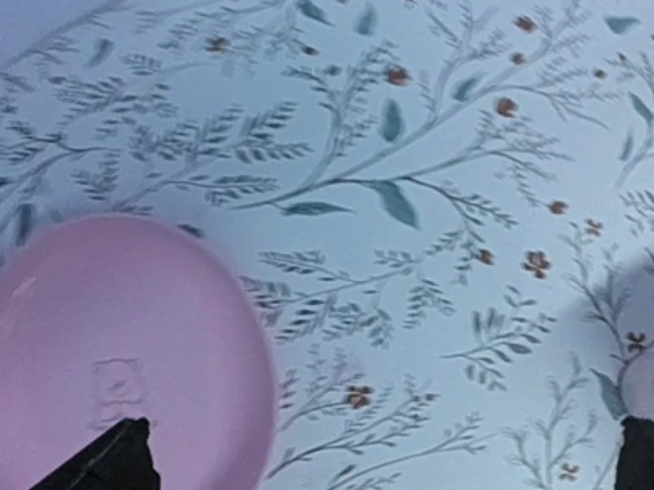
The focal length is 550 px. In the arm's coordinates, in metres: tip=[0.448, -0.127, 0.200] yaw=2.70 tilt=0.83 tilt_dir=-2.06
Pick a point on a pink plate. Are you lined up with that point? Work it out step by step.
Pink plate: at (111, 320)
Going straight down, the gripper lands at: (368, 415)
Error right in the picture ≈ -0.148 m
Error up in the picture ≈ 0.045 m
Picture right, in the arm's axes = (cos(yaw), sin(yaw)) = (cos(2.70), sin(2.70)) = (-0.904, 0.427)
Picture up, in the arm's axes = (-sin(yaw), cos(yaw)) = (-0.427, -0.904)
Move = error right × picture right + error up × picture up = -0.148 × (-0.904, 0.427) + 0.045 × (-0.427, -0.904) = (0.115, -0.104) m
Goal = tip + move = (0.448, -0.127) + (0.115, -0.104) = (0.563, -0.231) m
Length of the move = √(0.115² + (-0.104)²) = 0.155 m
Lined up (within 0.02 m)? 0.155 ≥ 0.02, so no
